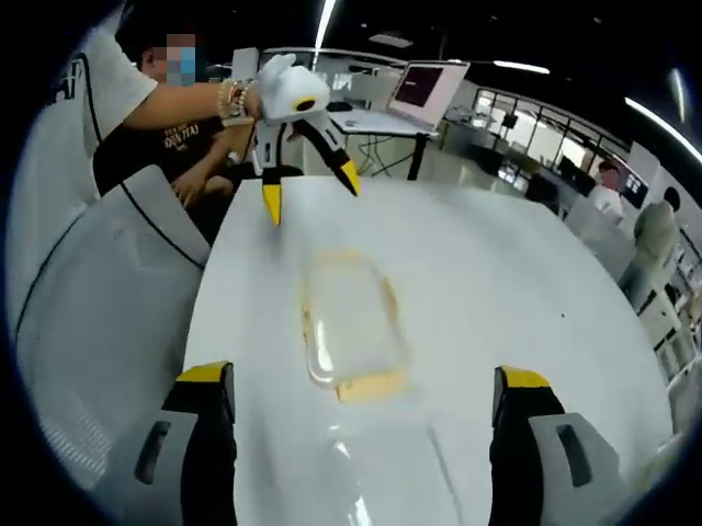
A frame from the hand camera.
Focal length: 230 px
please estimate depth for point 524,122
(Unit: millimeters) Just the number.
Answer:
3339
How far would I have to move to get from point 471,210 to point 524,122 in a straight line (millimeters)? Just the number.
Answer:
5300
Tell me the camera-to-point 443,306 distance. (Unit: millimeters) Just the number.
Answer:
299
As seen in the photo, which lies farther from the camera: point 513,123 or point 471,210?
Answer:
point 513,123
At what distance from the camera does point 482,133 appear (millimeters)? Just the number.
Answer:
3851
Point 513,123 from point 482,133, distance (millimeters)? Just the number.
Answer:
930
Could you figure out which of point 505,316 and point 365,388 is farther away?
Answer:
point 505,316
